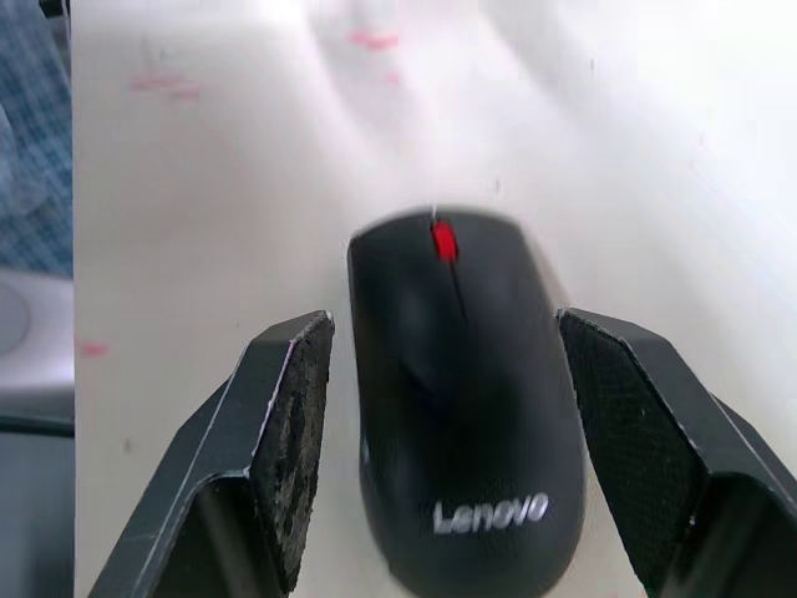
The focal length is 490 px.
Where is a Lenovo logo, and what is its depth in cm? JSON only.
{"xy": [468, 520], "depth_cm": 11.0}
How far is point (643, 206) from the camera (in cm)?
18.9
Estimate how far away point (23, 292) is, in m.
0.333
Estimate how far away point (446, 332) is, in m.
0.116
